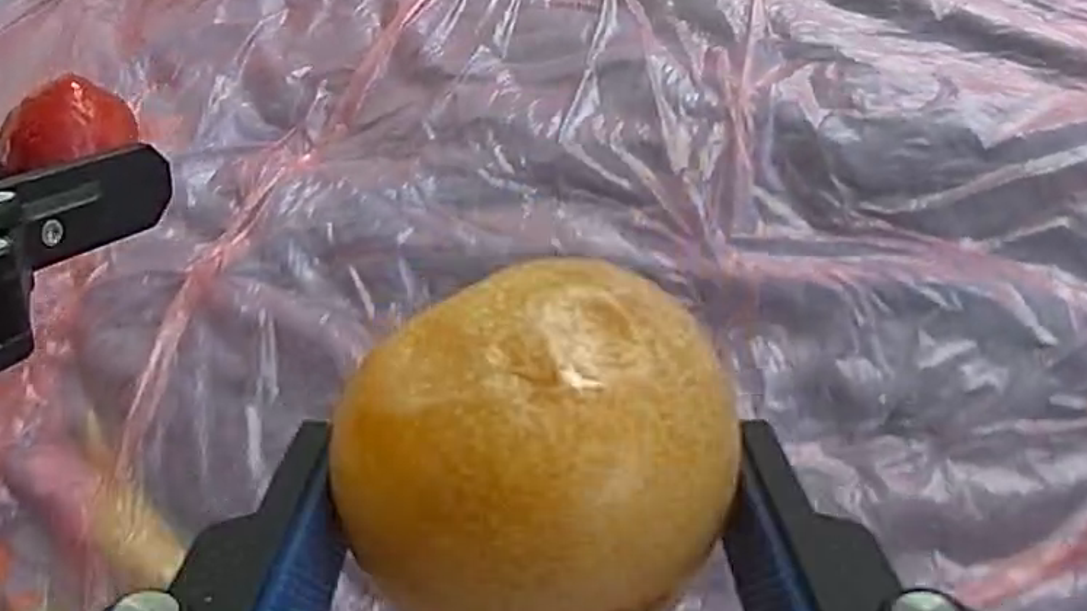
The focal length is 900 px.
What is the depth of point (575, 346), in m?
0.09
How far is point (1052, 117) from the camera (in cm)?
22.6
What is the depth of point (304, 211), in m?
0.27
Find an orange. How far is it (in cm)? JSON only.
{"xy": [533, 456], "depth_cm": 8.6}
